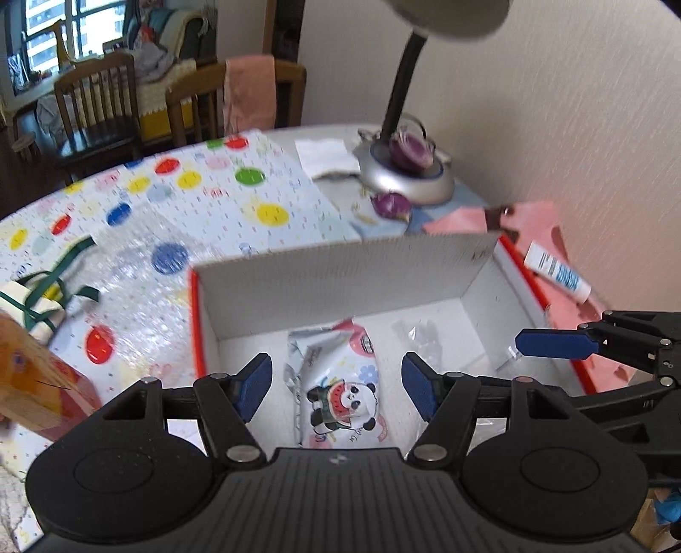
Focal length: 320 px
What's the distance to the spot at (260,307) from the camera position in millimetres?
253 millimetres.
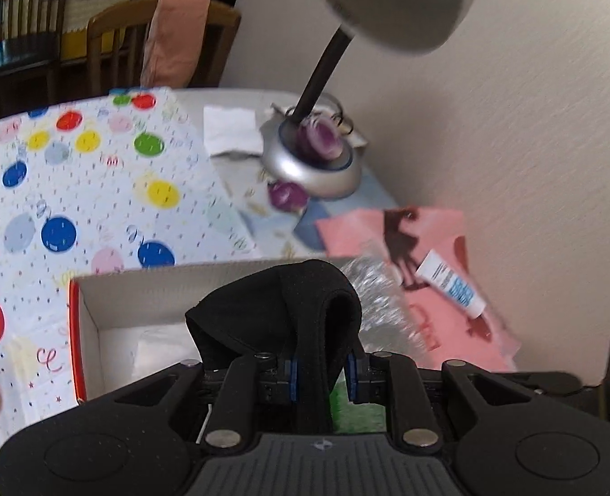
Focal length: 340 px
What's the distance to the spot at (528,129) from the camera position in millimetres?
375 millimetres.
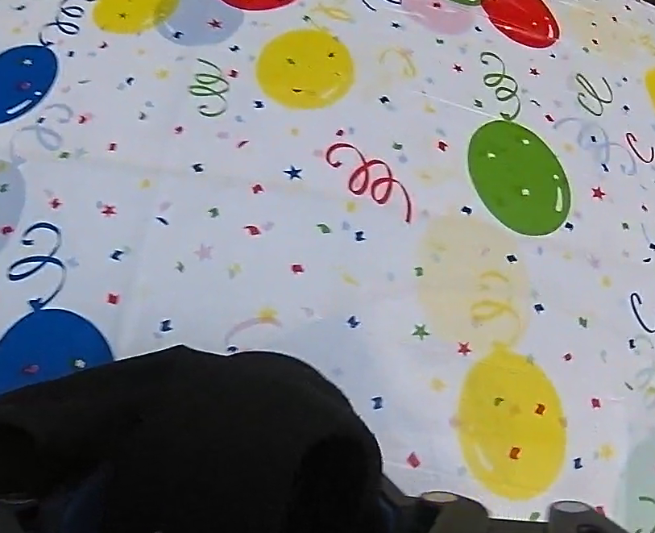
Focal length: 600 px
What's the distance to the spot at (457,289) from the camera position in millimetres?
192 millimetres.
